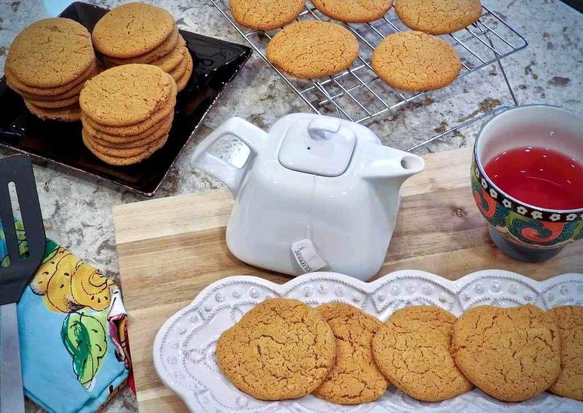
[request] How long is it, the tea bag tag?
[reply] My estimate is 2.7cm.
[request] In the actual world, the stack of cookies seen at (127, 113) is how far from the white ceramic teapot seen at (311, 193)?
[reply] That's roughly 21.8cm.
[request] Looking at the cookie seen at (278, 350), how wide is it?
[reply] Maybe 8.6cm.
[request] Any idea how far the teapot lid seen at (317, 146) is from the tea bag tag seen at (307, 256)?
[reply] I'd say 8.8cm.
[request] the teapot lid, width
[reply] I'd say 5.7cm.
